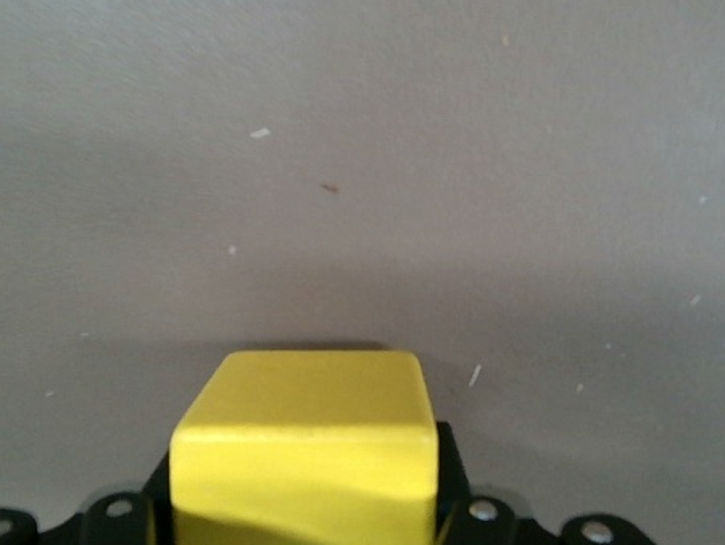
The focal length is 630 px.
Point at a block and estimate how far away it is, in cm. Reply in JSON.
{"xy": [303, 452], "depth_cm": 12.0}
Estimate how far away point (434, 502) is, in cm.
12.2
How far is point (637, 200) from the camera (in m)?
0.166
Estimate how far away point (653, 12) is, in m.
0.159
